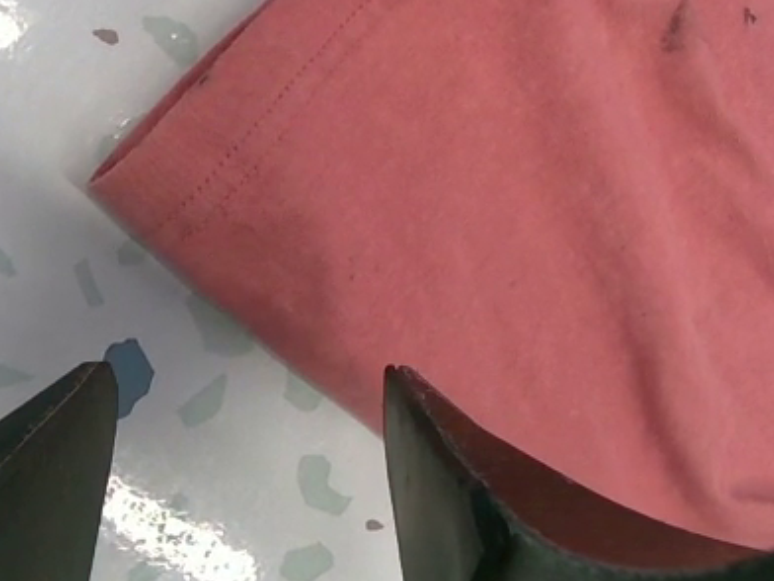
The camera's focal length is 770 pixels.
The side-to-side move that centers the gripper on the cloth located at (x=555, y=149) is 0.079 metres right.
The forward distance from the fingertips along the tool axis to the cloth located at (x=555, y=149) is 0.074 metres.
